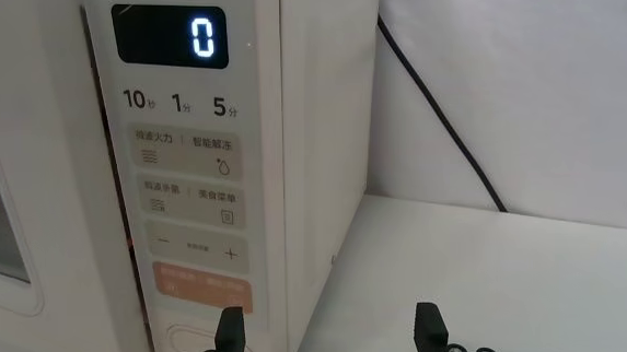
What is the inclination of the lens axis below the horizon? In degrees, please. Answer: 25 degrees
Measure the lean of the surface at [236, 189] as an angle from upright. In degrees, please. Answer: 0 degrees
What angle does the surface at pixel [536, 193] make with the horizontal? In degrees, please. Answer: 87 degrees
